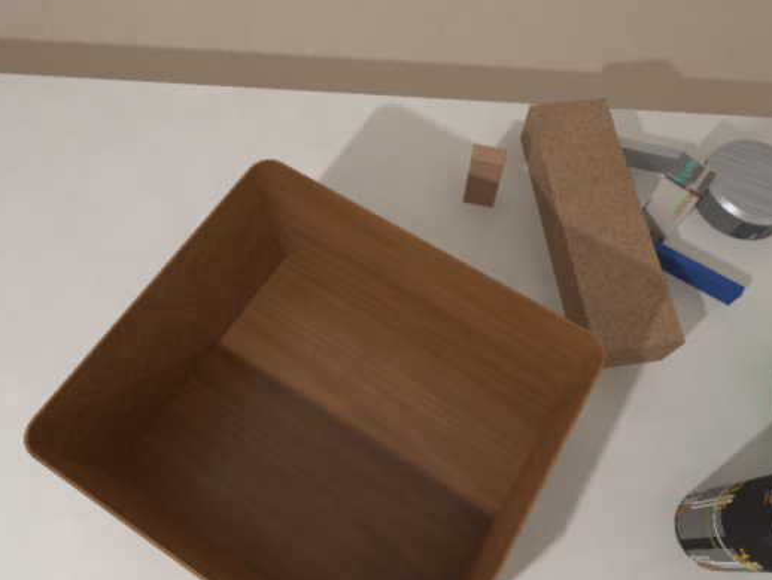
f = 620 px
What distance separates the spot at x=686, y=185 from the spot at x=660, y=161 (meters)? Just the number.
0.102
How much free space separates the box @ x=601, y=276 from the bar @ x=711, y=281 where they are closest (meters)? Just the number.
0.010
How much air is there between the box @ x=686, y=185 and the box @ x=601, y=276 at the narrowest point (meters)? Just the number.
0.005
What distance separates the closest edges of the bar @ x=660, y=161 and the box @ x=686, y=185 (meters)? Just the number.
0.045
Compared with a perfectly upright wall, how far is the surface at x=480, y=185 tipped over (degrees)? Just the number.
0
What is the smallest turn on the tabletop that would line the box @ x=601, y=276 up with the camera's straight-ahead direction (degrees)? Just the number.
5
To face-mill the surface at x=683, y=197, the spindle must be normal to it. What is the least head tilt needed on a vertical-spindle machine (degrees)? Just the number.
90
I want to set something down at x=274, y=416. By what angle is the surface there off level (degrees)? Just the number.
0
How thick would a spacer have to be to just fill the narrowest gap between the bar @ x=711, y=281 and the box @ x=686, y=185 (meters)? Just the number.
0.007
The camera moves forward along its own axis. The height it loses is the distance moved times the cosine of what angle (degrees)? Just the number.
24
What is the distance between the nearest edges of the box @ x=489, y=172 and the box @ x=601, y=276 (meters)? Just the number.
0.035
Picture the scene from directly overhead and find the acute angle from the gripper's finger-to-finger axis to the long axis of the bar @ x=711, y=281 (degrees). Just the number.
32
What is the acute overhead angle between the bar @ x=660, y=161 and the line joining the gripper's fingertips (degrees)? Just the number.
14
